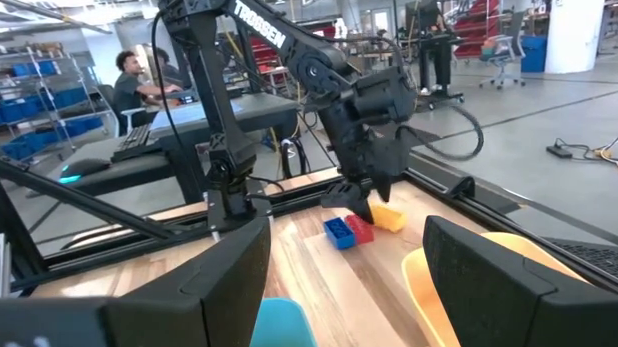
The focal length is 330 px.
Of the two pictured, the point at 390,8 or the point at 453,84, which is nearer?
the point at 390,8

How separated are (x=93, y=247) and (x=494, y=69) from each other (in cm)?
618.5

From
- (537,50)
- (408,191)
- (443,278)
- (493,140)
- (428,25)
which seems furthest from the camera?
(537,50)

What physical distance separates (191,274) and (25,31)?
5506mm

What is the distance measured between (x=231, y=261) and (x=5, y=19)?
5532 millimetres

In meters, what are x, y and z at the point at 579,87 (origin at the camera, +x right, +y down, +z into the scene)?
(3.664, -1.164, 4.236)

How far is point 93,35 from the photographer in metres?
4.25

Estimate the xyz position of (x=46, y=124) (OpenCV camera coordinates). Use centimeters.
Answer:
(-359.1, -67.0, 447.3)

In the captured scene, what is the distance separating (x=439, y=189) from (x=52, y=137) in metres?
5.53

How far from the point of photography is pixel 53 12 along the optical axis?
13.085 ft

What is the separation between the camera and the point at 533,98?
4.17 m

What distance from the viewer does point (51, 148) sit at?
14.859 ft

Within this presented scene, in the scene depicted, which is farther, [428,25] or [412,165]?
[428,25]

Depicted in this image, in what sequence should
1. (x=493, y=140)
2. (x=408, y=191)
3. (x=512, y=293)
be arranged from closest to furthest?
(x=512, y=293) → (x=408, y=191) → (x=493, y=140)

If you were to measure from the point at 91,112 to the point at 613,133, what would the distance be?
611.6 cm

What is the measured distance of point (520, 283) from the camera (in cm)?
6.1

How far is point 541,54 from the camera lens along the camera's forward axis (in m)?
5.00

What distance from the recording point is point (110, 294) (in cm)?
50.9

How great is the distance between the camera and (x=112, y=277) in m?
0.55

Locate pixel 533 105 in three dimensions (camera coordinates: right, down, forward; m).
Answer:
(2.784, -0.843, 3.901)

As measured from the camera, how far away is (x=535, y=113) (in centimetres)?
362.5

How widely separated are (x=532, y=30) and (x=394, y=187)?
5960 millimetres

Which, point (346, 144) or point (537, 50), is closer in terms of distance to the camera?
point (346, 144)
